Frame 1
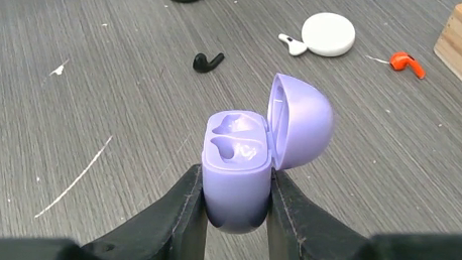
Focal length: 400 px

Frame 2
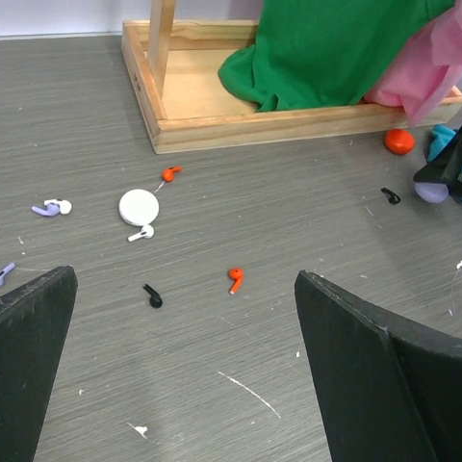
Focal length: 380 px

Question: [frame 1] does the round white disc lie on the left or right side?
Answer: Right.

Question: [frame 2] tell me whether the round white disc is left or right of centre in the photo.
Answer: Left.

